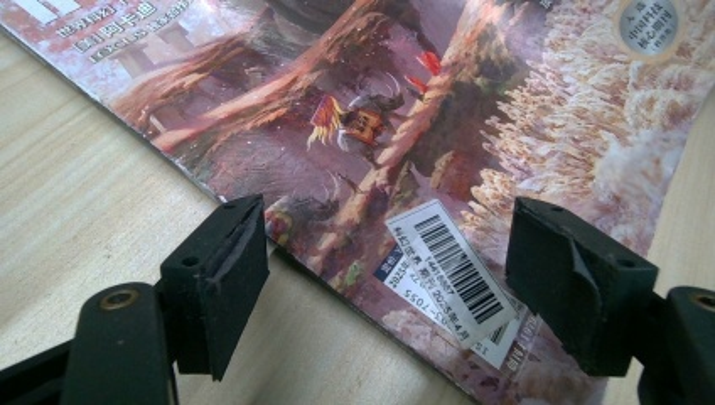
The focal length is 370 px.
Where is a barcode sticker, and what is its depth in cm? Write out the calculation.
Position in the image: (469, 299)
Edge pixels: (410, 211), (490, 331)
Apparent size = √((490 - 410)² + (331 - 211)²) = 144 px
Physical size ≈ 4.7 cm
Distance from the camera = focal length × physical size / apparent size = 370 × 4.7 / 144 = 12.1 cm
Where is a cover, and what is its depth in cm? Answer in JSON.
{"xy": [388, 112], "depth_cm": 14.8}
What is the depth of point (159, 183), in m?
0.125
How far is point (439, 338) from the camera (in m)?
0.112
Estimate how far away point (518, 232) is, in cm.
9.5
